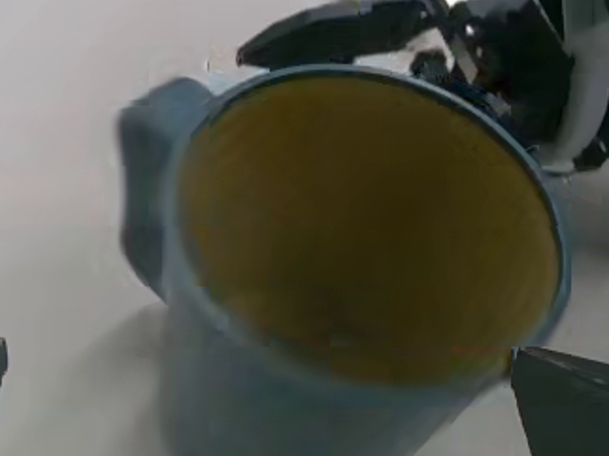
**Under 40 centimeters from the camera, the point at (302, 93)? True or false?**
True.

**Is the point at (523, 351) more in the foreground than the point at (453, 12)? True or false?**
True.

**How far apart, point to point, are the point at (453, 12) and the point at (532, 211) in cm? Roughly is fine. Reply in plain English.**
11 centimeters

**What's the depth to the point at (225, 110) in cm? Roughly is fine. Reply in plain English.**
Around 17 centimeters.

**Not the pixel distance, the real one: how far is the point at (560, 240) from the point at (302, 93) in cm? Roughly is fine. Reply in plain English.**
Around 7 centimeters, point to point.

**The point at (592, 159) is how far from the point at (225, 110) in cm? Roughly is fine. Reply in plain English.**
approx 18 centimeters

**From this vantage point, how far off is the point at (592, 159) in cm? Roughly is fine. Reply in plain English.**
Roughly 30 centimeters.

**Does the point at (532, 211) sit beyond the 8 centimeters mark from the camera? True or false?**
True.

